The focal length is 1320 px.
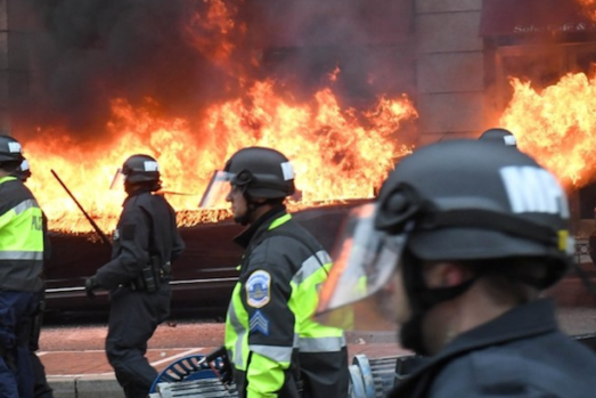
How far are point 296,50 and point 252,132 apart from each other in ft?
4.66

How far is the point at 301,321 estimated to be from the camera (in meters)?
4.10

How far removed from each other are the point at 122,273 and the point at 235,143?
798cm

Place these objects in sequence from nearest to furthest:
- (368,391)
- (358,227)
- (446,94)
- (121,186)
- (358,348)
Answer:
(358,227), (368,391), (358,348), (121,186), (446,94)

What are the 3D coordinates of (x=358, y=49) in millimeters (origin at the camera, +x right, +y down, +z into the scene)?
(749, -1853, 16300)

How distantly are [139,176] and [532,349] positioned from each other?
6.43 metres

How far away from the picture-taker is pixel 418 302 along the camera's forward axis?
1706 mm

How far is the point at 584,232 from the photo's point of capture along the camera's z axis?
13.5 meters

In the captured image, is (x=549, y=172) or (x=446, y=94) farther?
(x=446, y=94)

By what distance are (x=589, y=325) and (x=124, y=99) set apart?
25.7ft

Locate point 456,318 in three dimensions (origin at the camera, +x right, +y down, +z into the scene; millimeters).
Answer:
(202, 152, 1674)

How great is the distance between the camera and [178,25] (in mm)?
16421

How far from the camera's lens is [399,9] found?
54.2 ft

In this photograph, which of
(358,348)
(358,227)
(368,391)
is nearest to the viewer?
(358,227)

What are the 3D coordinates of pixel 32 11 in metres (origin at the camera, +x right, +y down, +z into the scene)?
(-3.32, -2.34, 16.46)

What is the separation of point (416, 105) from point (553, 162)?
7.94 ft

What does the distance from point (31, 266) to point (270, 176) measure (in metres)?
3.52

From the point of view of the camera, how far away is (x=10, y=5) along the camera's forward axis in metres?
16.4

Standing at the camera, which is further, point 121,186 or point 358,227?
point 121,186

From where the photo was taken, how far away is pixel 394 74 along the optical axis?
1633 centimetres

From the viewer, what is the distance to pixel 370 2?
54.0 feet

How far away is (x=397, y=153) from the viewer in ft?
50.9
